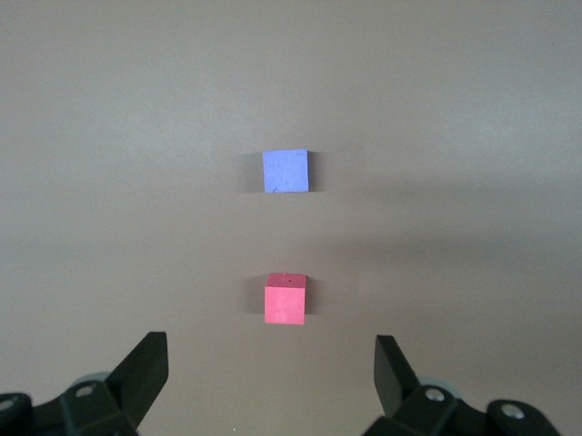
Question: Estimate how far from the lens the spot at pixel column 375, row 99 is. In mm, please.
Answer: 526 millimeters

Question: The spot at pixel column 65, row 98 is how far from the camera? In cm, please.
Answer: 54 centimeters

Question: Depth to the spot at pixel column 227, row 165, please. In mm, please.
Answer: 554 millimeters

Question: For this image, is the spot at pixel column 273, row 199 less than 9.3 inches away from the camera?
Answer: No

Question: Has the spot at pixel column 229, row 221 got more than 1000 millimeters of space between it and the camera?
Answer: No

